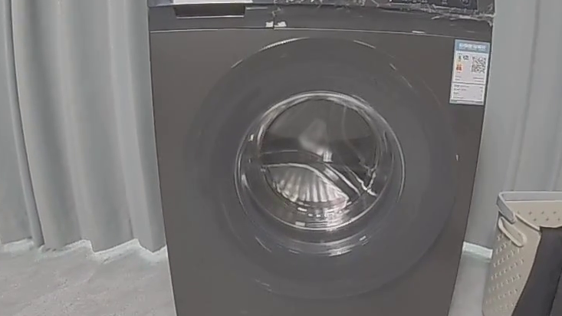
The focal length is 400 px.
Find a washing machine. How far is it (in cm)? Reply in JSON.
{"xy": [320, 87], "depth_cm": 65.7}
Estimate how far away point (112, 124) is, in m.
1.227
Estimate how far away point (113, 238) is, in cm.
133.1
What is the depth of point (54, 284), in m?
1.123
